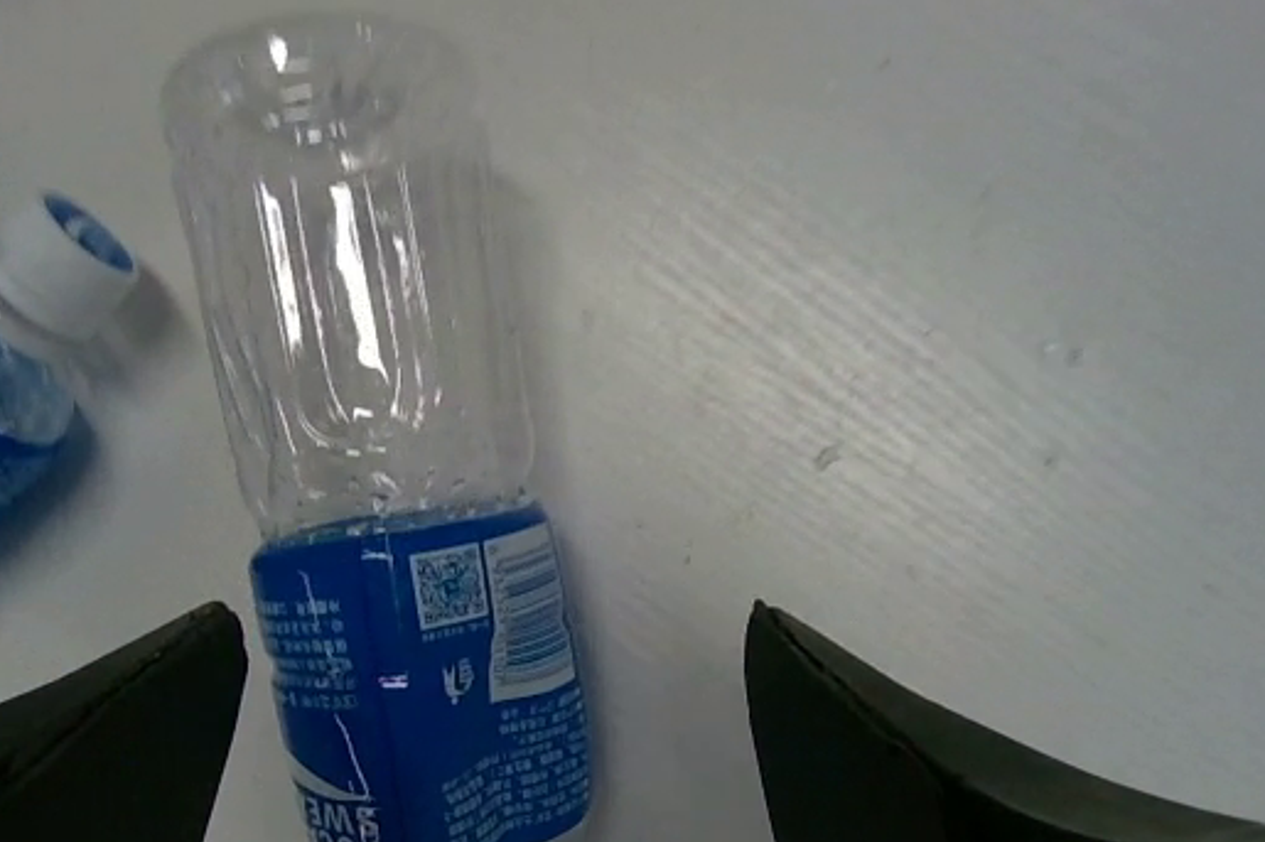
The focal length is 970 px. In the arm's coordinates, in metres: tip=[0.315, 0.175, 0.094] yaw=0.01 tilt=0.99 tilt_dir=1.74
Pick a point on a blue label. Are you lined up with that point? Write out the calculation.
Blue label: pixel (431, 703)
Where the gripper would land if it went straight down: (548, 621)
Error right in the image ≈ -0.018 m
Error up in the image ≈ -0.015 m
Image right, in the arm's axes = (cos(yaw), sin(yaw)) = (cos(0.01), sin(0.01)) = (1.000, 0.010)
Image up, in the arm's axes = (-sin(yaw), cos(yaw)) = (-0.010, 1.000)
Move = error right × image right + error up × image up = -0.018 × (1.000, 0.010) + (-0.015) × (-0.010, 1.000) = (-0.018, -0.015) m
Goal = tip + move = (0.315, 0.175) + (-0.018, -0.015) = (0.297, 0.160) m
Distance to move = √((-0.018)² + (-0.015)²) = 0.023 m
Lined up (within 0.02 m)? 0.023 ≥ 0.02, so no
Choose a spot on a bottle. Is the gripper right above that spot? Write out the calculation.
Bottle: pixel (327, 148)
Where the gripper would land if it went straight down: (548, 621)
Error right in the image ≈ -0.068 m
Error up in the image ≈ 0.121 m
Image right, in the arm's axes = (cos(yaw), sin(yaw)) = (cos(0.01), sin(0.01)) = (1.000, 0.010)
Image up, in the arm's axes = (-sin(yaw), cos(yaw)) = (-0.010, 1.000)
Move = error right × image right + error up × image up = -0.068 × (1.000, 0.010) + 0.121 × (-0.010, 1.000) = (-0.069, 0.120) m
Goal = tip + move = (0.315, 0.175) + (-0.069, 0.120) = (0.246, 0.295) m
Distance to move = √((-0.069)² + 0.120²) = 0.138 m
Lined up (within 0.02 m)? 0.138 ≥ 0.02, so no
